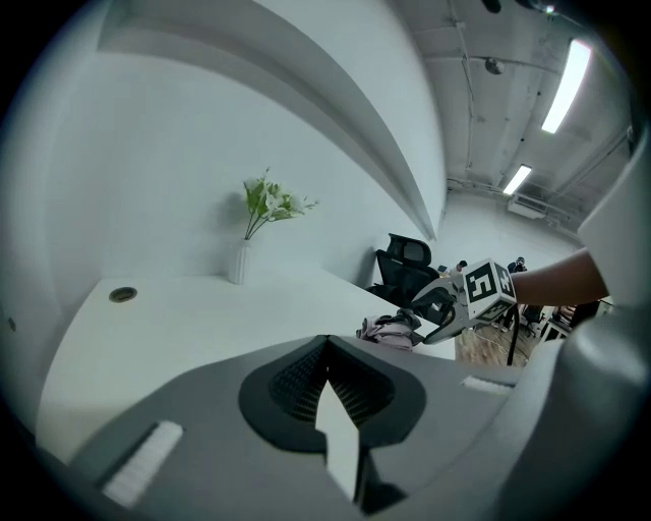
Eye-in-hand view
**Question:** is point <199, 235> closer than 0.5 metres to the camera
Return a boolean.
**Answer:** True

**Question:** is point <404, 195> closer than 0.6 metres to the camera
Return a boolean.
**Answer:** False

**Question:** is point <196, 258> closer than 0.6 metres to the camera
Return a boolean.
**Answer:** True

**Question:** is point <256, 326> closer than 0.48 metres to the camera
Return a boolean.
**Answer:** True

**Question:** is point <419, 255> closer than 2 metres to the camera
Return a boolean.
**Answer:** True

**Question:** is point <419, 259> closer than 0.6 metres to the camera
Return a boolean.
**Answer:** False

